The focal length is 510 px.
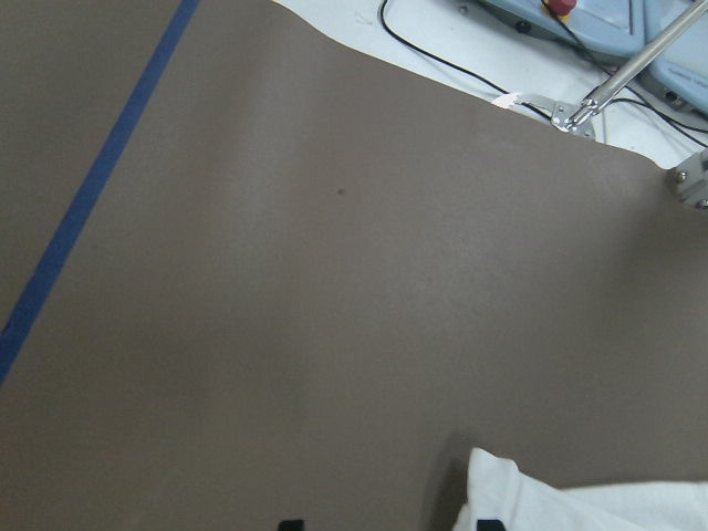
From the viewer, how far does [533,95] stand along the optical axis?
536 millimetres

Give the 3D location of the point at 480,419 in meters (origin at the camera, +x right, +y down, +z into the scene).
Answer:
(0.064, 0.077, 0.263)

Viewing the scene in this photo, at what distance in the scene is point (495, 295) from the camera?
0.30 metres

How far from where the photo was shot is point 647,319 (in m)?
0.33

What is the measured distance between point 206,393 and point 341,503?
0.08 metres

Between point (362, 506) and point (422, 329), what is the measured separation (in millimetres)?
93

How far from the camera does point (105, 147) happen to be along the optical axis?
10.36 inches

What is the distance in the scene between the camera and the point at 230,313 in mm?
247

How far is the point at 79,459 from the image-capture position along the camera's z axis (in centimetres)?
20.4

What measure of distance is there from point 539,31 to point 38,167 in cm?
53.9

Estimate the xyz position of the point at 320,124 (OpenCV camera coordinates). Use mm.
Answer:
(-21, -87, 312)

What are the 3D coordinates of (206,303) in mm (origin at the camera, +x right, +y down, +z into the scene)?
(-71, 17, 246)

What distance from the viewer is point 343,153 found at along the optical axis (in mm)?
308

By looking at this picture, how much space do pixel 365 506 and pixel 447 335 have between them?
96 millimetres

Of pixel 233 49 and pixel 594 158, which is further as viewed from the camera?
pixel 594 158

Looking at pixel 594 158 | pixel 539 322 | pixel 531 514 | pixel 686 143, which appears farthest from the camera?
pixel 686 143

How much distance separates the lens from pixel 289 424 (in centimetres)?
23.4

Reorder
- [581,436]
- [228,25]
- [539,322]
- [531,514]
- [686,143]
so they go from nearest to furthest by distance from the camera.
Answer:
[531,514]
[581,436]
[539,322]
[228,25]
[686,143]

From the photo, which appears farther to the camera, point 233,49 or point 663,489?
point 233,49

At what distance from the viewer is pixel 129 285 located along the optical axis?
238 mm

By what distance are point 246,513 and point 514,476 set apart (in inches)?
4.94

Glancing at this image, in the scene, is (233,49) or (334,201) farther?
(233,49)

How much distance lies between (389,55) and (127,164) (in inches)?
12.94
